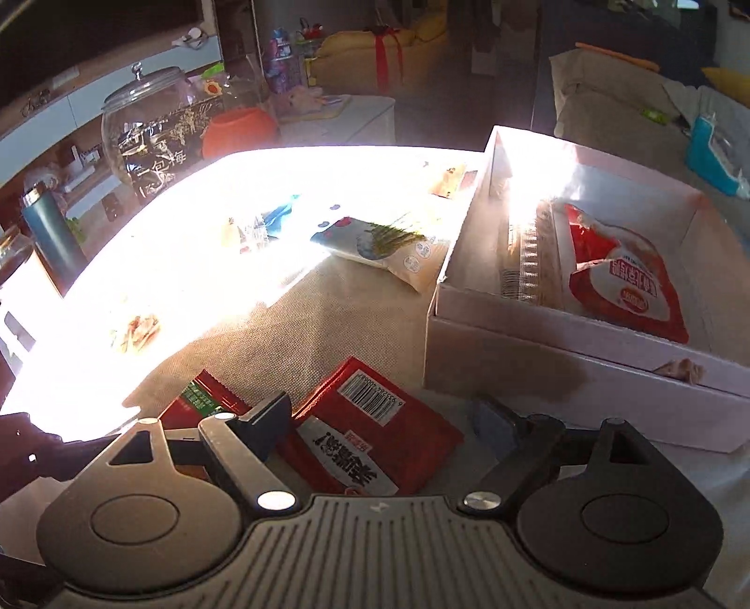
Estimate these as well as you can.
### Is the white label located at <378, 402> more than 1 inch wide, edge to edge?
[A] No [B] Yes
[A] No

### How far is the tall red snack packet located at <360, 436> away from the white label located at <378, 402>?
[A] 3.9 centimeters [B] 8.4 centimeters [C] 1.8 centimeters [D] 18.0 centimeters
[C] 1.8 centimeters

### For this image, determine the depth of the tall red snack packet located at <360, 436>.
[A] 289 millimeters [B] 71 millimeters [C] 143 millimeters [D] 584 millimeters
[C] 143 millimeters

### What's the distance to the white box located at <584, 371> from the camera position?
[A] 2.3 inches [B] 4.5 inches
[B] 4.5 inches

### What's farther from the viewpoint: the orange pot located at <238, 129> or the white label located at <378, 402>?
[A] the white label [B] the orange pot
[B] the orange pot

